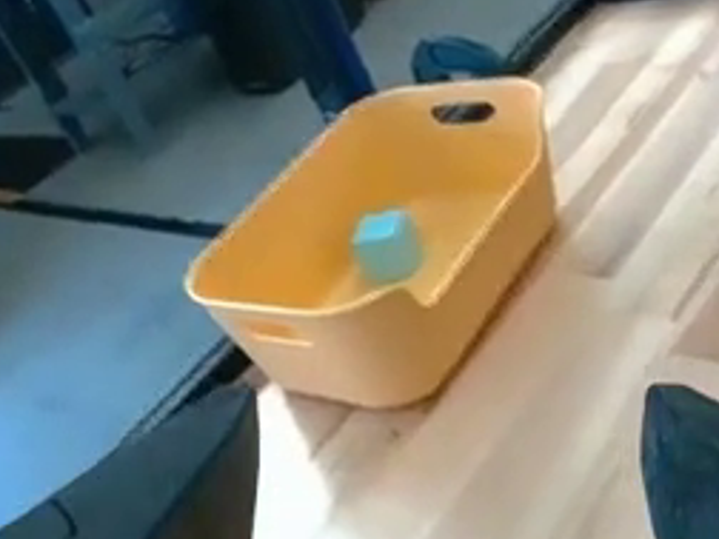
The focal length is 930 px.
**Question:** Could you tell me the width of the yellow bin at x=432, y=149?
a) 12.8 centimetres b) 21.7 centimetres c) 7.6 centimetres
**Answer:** b) 21.7 centimetres

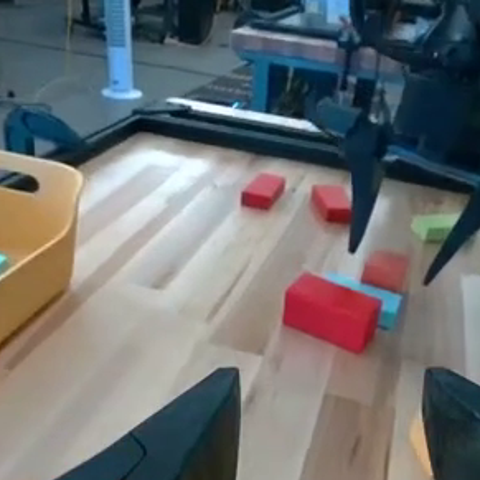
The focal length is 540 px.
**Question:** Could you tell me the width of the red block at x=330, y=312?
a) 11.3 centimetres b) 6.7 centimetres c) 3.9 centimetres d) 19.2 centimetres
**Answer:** c) 3.9 centimetres

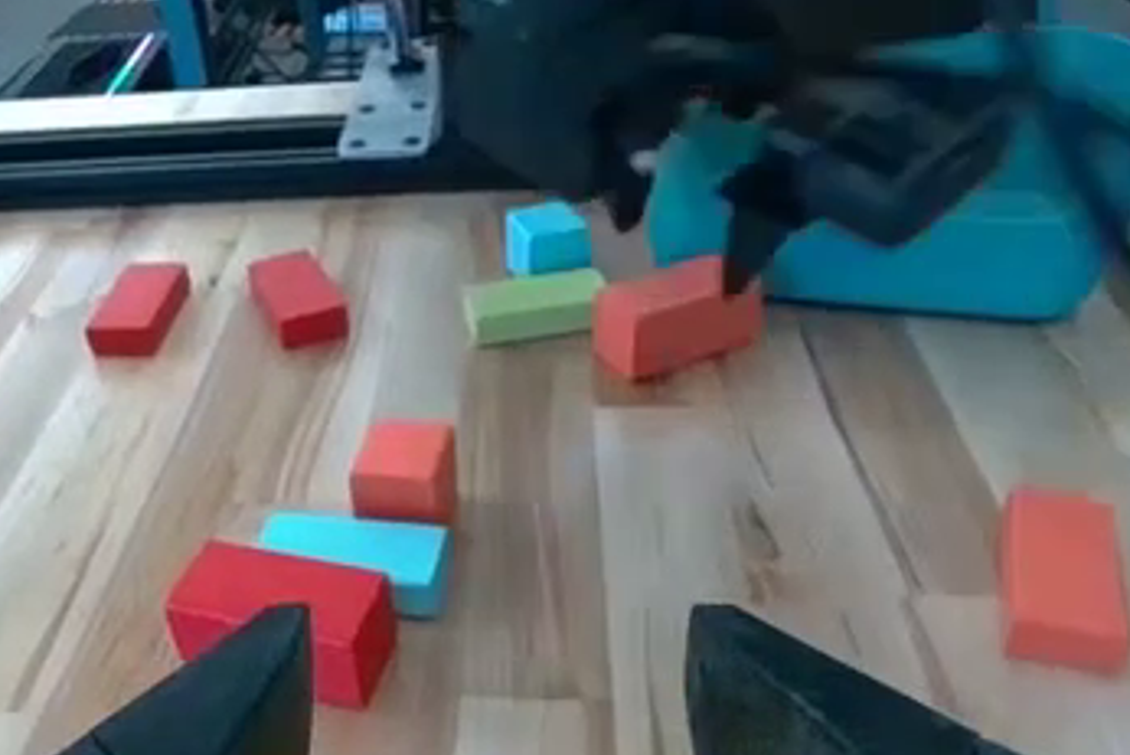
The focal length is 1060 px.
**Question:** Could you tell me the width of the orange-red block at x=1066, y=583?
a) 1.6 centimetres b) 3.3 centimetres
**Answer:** b) 3.3 centimetres

